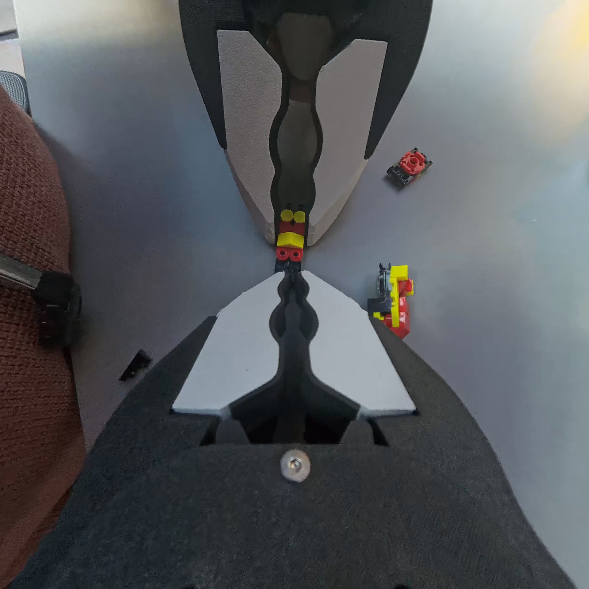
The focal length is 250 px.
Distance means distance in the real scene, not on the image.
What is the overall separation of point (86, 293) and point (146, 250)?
42 millimetres

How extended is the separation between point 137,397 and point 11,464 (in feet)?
0.369

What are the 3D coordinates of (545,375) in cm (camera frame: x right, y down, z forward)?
(14.5, 4.7, 14.3)

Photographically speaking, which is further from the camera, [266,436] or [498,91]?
[498,91]

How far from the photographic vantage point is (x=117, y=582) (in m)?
0.036

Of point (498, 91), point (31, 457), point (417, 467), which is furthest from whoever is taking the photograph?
point (498, 91)

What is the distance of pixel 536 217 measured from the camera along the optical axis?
16.7 cm

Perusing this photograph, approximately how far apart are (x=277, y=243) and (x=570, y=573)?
227mm

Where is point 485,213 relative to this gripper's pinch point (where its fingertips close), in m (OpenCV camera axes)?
(0.129, -0.044, 0.023)

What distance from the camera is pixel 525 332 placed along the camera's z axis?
0.148 metres

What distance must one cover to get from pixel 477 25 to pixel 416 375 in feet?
1.001

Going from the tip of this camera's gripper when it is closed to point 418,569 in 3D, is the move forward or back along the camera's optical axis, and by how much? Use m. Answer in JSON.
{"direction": "back", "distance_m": 0.105}

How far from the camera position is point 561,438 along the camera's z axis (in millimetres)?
135

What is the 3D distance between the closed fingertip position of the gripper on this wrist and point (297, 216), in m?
0.039

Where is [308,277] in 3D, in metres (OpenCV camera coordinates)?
(0.007, -0.008, 0.119)

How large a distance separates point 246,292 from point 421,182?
14.8 cm

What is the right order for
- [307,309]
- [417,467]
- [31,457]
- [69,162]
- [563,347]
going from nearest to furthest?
[417,467] → [307,309] → [31,457] → [563,347] → [69,162]

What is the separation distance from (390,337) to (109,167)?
205mm

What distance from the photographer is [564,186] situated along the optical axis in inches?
6.79

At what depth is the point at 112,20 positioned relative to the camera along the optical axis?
19.7 cm

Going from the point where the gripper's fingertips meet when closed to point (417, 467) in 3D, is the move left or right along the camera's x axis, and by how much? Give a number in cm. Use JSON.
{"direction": "right", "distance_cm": 2.5}

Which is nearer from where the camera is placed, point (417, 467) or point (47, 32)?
point (417, 467)

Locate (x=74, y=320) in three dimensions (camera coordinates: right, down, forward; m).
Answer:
(-0.111, 0.013, 0.125)

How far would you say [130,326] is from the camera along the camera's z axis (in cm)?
14.5

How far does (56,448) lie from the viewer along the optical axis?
13.5 cm

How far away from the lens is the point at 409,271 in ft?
0.513
